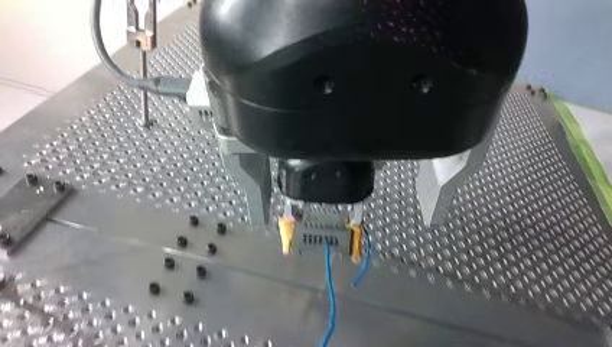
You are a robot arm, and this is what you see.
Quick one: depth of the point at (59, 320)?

About 34.7 cm

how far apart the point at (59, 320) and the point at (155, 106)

About 35.0 cm

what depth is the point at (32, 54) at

About 170.4 cm

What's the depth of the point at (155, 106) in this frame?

About 62.1 cm

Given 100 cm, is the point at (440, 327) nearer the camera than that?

Yes

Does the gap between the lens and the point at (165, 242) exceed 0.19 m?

Yes

